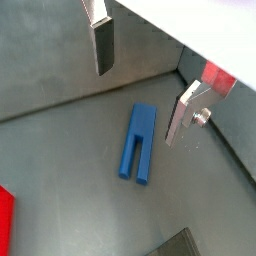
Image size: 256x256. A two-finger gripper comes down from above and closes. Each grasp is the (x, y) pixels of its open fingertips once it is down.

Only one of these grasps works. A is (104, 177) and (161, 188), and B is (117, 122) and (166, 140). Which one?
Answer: B

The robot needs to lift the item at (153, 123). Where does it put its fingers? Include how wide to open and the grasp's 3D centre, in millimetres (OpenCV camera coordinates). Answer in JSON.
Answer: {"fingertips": [[120, 136], [159, 147]], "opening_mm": 61, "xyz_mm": [22, 15, 239]}

